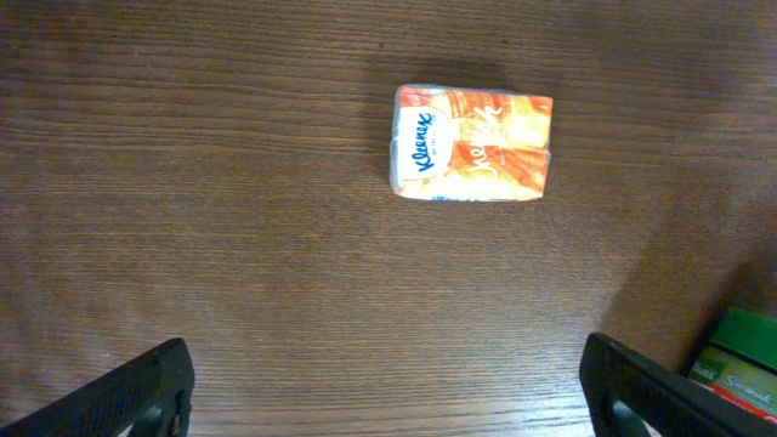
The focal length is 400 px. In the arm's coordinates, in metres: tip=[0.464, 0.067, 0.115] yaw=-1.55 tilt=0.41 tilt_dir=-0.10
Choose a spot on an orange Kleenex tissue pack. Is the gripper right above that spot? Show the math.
Orange Kleenex tissue pack: pixel (470, 155)
Spot straight below the gripper: (375, 269)
Gap right in the picture ≈ 0.044 m
Gap up in the picture ≈ 0.060 m
Picture right, in the arm's axes = (cos(yaw), sin(yaw)) = (cos(-1.55), sin(-1.55)) = (0.021, -1.000)
Picture up, in the arm's axes = (-sin(yaw), cos(yaw)) = (1.000, 0.021)
Move = gap right × picture right + gap up × picture up = 0.044 × (0.021, -1.000) + 0.060 × (1.000, 0.021) = (0.061, -0.043) m
Goal = tip + move = (0.464, 0.067) + (0.061, -0.043) = (0.525, 0.024) m
Length of the move = √(0.061² + (-0.043)²) = 0.075 m
Lined up (within 0.02 m)? 0.075 ≥ 0.02, so no
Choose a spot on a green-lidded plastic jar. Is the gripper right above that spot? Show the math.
Green-lidded plastic jar: pixel (735, 365)
Spot straight below the gripper: (375, 269)
Gap right in the picture ≈ 0.199 m
Gap up in the picture ≈ -0.051 m
Picture right, in the arm's axes = (cos(yaw), sin(yaw)) = (cos(-1.55), sin(-1.55)) = (0.021, -1.000)
Picture up, in the arm's axes = (-sin(yaw), cos(yaw)) = (1.000, 0.021)
Move = gap right × picture right + gap up × picture up = 0.199 × (0.021, -1.000) + (-0.051) × (1.000, 0.021) = (-0.047, -0.200) m
Goal = tip + move = (0.464, 0.067) + (-0.047, -0.200) = (0.417, -0.133) m
Length of the move = √((-0.047)² + (-0.200)²) = 0.205 m
Lined up (within 0.02 m)? 0.205 ≥ 0.02, so no
